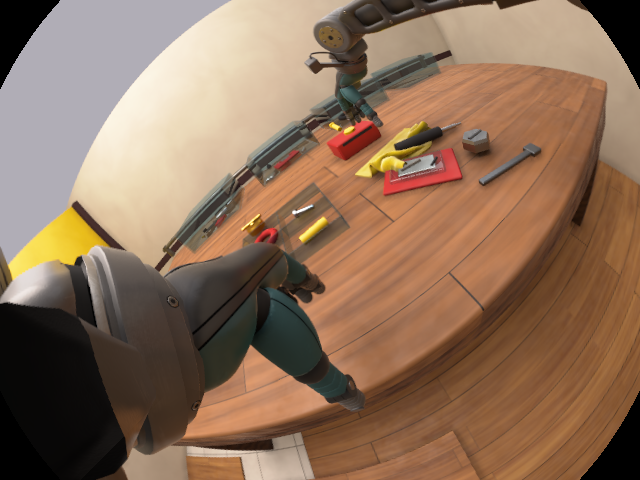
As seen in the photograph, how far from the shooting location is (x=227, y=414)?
0.785 feet

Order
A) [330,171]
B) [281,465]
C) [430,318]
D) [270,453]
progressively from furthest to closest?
1. [270,453]
2. [281,465]
3. [330,171]
4. [430,318]

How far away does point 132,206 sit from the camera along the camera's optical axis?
3.986 feet

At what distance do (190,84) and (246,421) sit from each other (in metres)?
1.651

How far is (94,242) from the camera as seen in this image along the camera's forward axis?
106.5cm

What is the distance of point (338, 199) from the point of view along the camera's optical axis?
462mm

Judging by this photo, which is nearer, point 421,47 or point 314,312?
point 314,312

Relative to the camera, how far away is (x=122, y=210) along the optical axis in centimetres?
119.3

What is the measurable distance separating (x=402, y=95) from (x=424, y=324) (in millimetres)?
968

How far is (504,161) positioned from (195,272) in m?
0.429

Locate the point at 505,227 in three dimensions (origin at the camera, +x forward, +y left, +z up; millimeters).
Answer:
(197, -235, 16)

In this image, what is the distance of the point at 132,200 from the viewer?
1.194 metres

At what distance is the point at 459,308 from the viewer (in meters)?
0.184

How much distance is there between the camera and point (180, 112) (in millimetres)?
1027

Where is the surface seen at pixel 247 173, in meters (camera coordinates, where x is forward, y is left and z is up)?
(1.398, 0.513, 0.470)

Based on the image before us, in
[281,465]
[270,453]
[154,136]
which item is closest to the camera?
[281,465]

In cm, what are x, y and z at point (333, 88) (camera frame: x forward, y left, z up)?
(122.8, -9.4, 106.0)

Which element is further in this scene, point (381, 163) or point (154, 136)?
point (154, 136)

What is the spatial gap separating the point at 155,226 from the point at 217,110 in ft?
3.363

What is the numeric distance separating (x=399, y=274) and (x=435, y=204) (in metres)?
0.130

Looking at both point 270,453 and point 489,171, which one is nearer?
point 489,171

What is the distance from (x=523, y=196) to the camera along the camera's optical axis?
19.8 cm

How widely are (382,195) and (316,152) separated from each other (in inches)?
19.78
